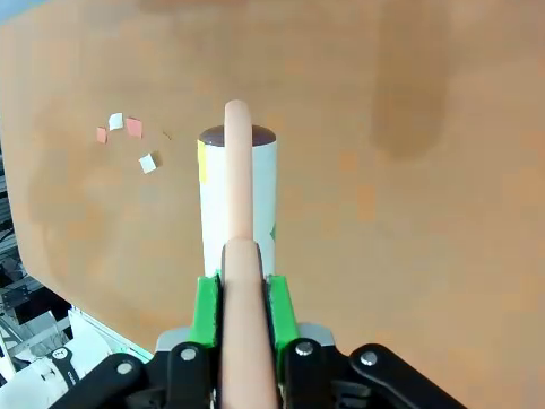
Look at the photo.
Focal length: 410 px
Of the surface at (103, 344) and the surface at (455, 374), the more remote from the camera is the surface at (103, 344).
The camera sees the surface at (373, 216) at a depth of 37.4cm.
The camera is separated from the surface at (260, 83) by 40.2cm.
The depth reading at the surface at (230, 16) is 40.0cm.
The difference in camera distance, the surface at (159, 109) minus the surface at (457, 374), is 12.7cm.
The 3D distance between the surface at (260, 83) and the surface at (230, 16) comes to 8.2cm.
